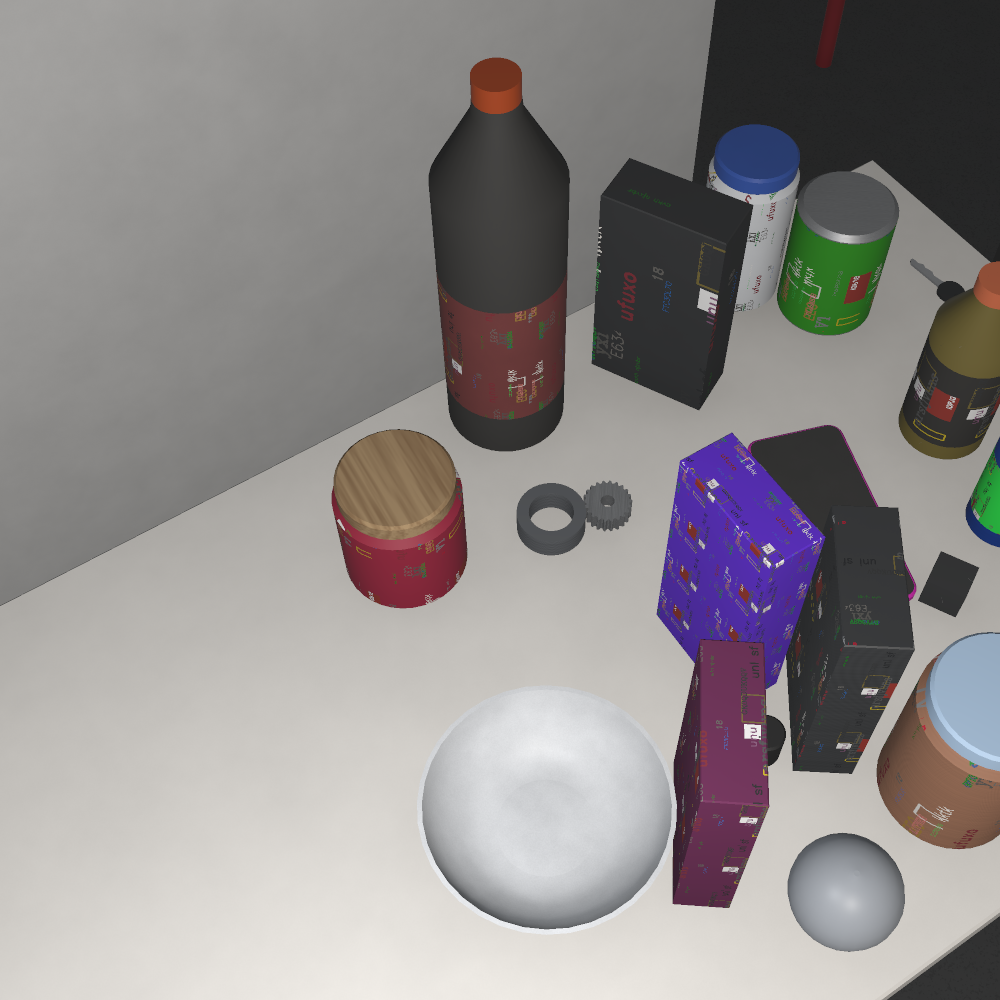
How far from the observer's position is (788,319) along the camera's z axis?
3.519 feet

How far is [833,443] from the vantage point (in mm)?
1002

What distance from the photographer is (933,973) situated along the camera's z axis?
1.529 metres

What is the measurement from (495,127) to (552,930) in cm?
46.4

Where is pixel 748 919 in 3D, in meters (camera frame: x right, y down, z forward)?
(0.150, 0.253, 0.821)

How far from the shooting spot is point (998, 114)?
2.300m

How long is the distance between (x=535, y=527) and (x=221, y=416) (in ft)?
1.571

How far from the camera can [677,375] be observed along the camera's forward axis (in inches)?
39.86

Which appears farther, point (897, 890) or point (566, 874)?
point (566, 874)

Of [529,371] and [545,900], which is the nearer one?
[545,900]

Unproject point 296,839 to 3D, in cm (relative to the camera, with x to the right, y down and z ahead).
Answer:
(-12.8, 21.3, 85.4)

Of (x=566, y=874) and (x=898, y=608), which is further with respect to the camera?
(x=566, y=874)

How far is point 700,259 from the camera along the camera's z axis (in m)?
0.906

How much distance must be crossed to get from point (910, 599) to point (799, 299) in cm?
25.4

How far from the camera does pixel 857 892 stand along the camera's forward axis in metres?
0.763

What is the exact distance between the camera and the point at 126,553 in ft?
3.193

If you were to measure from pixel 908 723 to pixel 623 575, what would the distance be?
9.32 inches

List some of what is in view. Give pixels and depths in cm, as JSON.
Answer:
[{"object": "bowl", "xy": [546, 809], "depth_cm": 85.7}, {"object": "bottle", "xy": [501, 265], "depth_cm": 84.8}]
